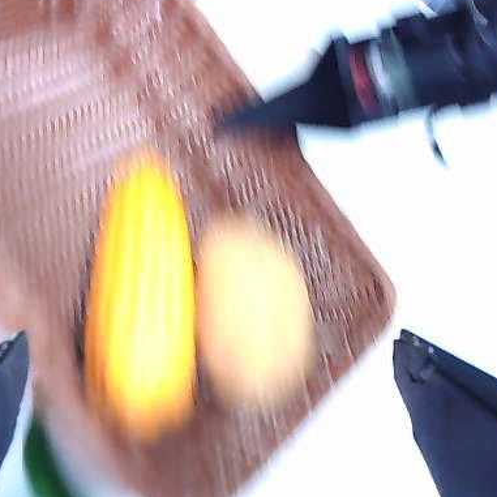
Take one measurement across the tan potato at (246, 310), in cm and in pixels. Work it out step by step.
Real span ≈ 6.5 cm
Opposite edges: (198, 314), (311, 307)
Apparent span = √((311 - 198)² + (314 - 307)²) = 113 px
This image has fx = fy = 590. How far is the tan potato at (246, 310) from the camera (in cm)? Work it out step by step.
Distance from the camera = focal length × real span / apparent span = 590 × 6.5 / 113 = 33.9 cm
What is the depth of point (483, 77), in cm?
27.8
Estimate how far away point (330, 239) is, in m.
0.38
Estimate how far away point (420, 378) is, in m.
0.11
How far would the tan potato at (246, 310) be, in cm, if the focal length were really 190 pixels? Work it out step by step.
Distance from the camera = focal length × real span / apparent span = 190 × 6.5 / 113 = 10.9 cm
